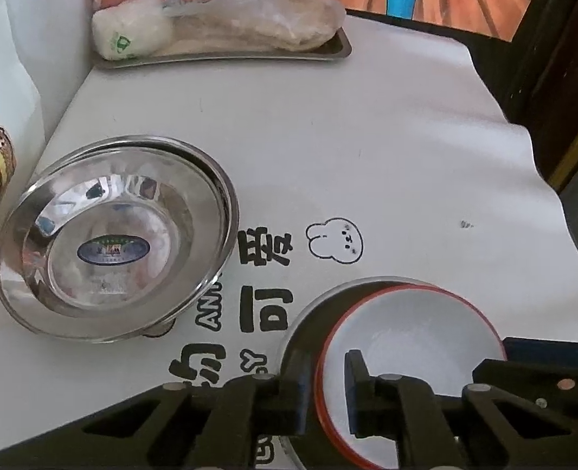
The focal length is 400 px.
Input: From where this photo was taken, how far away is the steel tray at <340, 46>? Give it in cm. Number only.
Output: 44.6
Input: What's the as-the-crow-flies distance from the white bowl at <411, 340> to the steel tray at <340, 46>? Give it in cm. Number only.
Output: 38.9
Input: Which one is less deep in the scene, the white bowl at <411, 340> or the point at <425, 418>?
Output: point at <425, 418>
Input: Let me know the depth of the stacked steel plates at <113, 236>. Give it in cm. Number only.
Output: 25.7
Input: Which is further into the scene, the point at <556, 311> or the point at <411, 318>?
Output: point at <556, 311>
